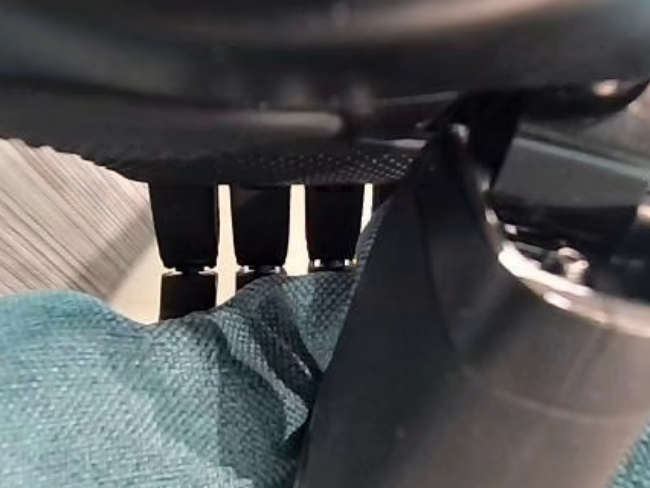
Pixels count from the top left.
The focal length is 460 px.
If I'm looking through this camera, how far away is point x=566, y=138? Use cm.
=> about 6.1 cm
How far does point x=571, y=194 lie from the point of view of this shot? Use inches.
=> about 2.5 in
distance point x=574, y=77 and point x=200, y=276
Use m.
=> about 0.118 m
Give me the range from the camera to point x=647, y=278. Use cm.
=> about 6.3 cm
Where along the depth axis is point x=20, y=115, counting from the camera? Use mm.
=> about 62 mm
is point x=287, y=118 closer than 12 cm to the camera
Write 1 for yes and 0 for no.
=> 1
